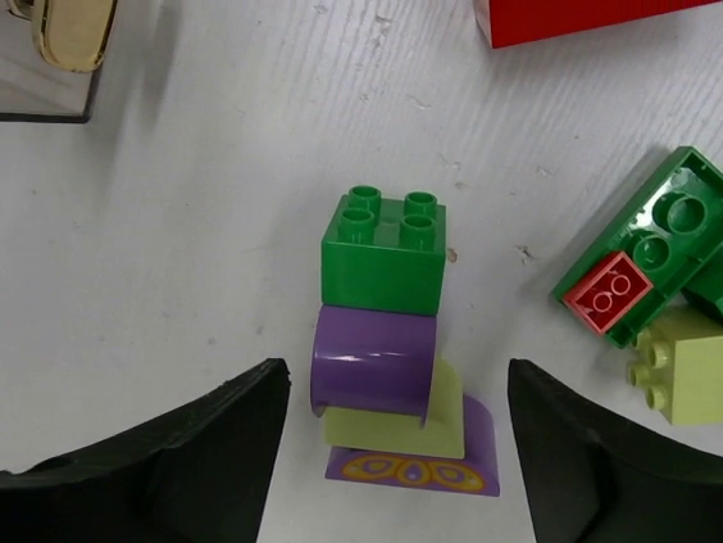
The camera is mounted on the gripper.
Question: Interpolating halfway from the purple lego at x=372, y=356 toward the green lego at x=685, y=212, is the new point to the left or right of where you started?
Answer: right

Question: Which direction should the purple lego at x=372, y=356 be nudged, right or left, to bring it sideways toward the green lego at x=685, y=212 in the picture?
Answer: right

